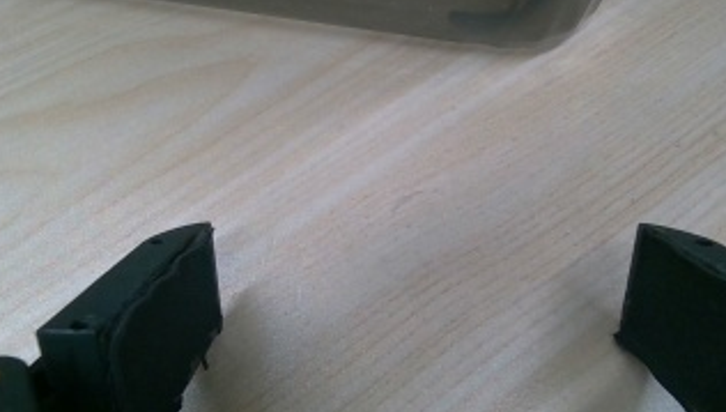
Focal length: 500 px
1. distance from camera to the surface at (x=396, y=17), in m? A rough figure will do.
0.15 m
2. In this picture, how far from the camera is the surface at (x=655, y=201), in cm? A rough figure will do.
11 cm
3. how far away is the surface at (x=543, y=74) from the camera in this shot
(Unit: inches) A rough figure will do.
5 in
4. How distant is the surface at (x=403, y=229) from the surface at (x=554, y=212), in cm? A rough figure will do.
4 cm
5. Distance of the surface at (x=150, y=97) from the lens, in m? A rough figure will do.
0.14 m
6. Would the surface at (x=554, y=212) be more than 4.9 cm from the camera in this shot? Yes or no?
yes
